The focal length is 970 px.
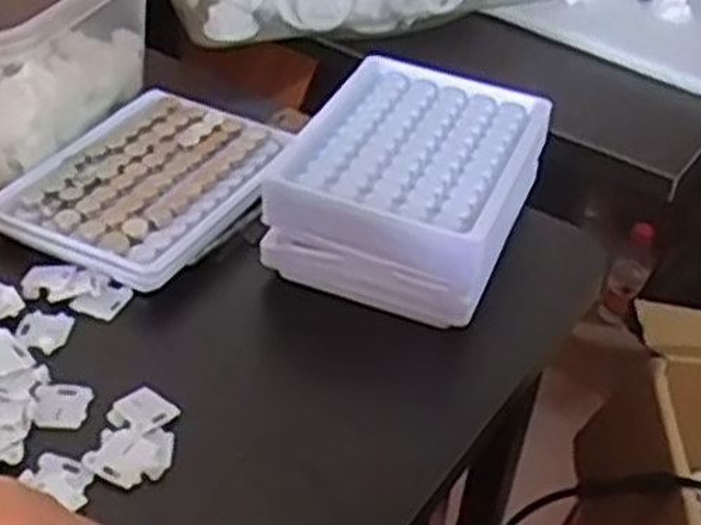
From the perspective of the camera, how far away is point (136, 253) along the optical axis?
1.399 ft

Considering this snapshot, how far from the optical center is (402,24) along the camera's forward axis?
2.018 ft

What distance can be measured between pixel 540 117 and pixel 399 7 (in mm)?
164

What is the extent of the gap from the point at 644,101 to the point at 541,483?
34.24 inches

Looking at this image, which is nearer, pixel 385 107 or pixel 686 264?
pixel 385 107

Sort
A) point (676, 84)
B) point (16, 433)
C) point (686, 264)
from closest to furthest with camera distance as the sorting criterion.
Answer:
point (16, 433)
point (676, 84)
point (686, 264)

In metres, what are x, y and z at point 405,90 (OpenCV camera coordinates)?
(0.027, -0.086, 0.484)

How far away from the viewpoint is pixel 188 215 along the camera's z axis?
1.473 ft

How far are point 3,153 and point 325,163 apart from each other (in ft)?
0.50

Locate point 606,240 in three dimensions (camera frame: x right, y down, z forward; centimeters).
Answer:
(38.6, -3.3, 145.2)

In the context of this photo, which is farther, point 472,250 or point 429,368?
point 429,368

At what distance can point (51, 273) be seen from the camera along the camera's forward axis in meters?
0.43

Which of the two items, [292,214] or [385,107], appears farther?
[385,107]

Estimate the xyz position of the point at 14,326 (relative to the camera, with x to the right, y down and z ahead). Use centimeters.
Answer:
(-13.8, 2.6, 40.6)

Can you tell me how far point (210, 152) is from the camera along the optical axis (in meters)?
0.49

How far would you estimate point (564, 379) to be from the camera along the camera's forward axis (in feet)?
4.70

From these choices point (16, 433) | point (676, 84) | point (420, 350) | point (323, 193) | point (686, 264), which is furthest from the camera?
point (686, 264)

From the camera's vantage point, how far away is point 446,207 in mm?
408

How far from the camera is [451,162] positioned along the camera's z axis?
435 mm

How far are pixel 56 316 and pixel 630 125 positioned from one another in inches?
16.04

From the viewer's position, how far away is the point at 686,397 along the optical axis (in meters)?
0.69

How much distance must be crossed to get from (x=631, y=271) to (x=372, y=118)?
44.39 inches

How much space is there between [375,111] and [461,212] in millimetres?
88
